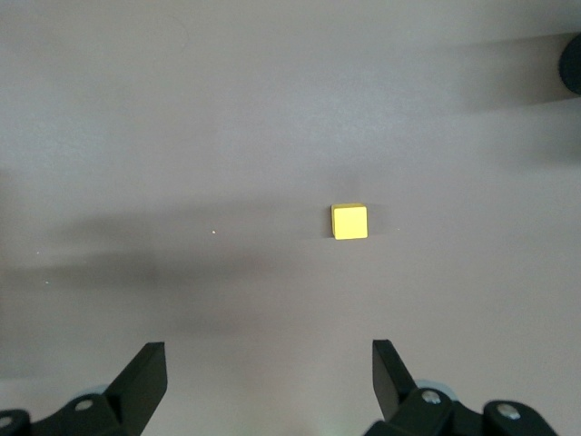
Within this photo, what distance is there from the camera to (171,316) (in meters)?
0.63

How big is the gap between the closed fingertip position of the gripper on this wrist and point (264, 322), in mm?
480

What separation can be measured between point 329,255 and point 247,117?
265 mm

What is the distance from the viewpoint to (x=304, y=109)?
1.832 ft

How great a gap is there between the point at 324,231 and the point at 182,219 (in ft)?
0.79

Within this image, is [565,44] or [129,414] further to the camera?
[565,44]

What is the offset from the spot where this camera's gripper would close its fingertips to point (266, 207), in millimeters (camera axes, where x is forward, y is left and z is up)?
(425, 33, 80)

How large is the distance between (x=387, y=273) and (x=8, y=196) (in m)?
0.66

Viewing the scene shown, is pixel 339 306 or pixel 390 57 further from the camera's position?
pixel 339 306

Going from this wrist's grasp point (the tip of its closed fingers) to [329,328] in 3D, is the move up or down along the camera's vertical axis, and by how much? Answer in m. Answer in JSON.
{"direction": "down", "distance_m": 0.134}

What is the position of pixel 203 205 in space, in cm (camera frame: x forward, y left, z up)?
(59.0, 14.9, 2.3)

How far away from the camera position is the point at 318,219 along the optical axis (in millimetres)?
591

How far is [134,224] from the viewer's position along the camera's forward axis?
1.962 feet

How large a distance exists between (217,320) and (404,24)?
57.4cm

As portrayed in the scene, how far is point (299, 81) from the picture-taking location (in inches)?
21.68

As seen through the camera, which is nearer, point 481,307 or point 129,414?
point 129,414

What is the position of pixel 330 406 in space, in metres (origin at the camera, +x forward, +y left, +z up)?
(0.654, -0.071, -0.350)

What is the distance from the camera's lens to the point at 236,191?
585 mm

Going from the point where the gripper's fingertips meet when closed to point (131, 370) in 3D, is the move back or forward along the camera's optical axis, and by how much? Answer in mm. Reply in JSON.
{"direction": "back", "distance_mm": 33}

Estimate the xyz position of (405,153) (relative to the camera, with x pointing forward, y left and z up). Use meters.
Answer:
(0.568, -0.182, 0.106)

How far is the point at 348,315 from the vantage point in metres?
0.62

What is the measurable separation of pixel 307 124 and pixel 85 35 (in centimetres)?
37.3

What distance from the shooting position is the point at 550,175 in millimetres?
569

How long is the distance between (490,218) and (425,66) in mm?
270

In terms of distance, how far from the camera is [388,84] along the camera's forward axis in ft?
1.80
